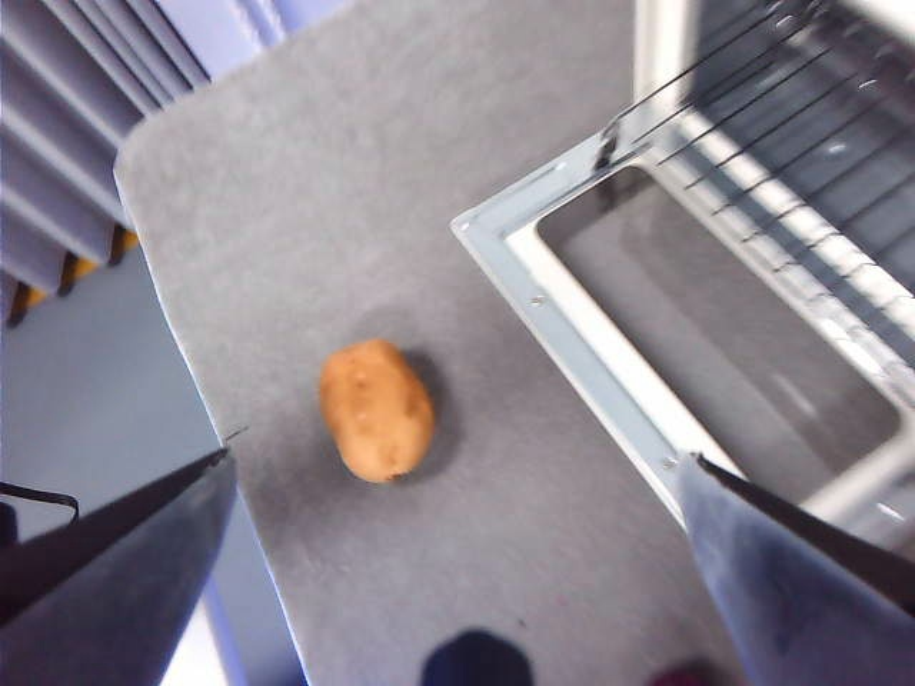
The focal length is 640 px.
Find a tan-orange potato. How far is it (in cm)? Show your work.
Location: (375, 409)
Opposite edges: (350, 346), (406, 473)
Apparent size = √((406 − 350)² + (473 − 346)²) = 139 px
Physical size ≈ 8.7 cm
Distance from the camera = focal length × physical size / apparent size = 640 × 8.7 / 139 = 40.1 cm
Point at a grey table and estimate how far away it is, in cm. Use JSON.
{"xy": [359, 172], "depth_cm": 52.4}
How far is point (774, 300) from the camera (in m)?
0.41
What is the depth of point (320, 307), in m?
0.48
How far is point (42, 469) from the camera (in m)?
1.30
